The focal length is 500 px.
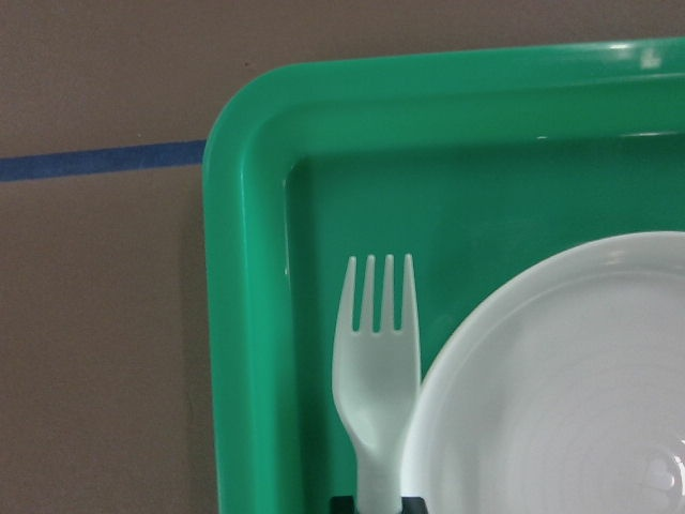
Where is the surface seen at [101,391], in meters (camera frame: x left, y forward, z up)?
(0.099, 0.203, -0.054)

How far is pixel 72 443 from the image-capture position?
20.3cm

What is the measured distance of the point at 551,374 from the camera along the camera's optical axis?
189 millimetres

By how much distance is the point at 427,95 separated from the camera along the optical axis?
170 mm

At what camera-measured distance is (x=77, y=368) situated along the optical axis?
0.204m

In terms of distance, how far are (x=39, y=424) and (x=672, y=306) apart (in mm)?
255

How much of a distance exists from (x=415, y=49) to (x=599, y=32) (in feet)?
0.244

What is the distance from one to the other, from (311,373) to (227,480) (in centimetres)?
5.0

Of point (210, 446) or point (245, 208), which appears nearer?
point (245, 208)

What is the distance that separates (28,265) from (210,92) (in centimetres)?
10.4

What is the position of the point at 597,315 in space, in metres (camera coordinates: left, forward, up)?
(-0.097, 0.189, -0.021)

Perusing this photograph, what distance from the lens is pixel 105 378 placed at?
203 millimetres

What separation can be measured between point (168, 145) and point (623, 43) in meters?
0.173

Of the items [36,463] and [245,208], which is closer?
[245,208]

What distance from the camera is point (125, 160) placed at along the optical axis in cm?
20.5

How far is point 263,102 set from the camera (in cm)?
17.0

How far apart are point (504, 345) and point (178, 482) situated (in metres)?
0.141

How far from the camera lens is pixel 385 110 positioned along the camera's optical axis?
17.7 centimetres

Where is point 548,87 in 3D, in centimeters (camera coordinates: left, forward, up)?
(-7.0, 16.9, 5.9)

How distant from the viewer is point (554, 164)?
7.72 inches

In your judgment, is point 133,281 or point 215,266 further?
point 133,281
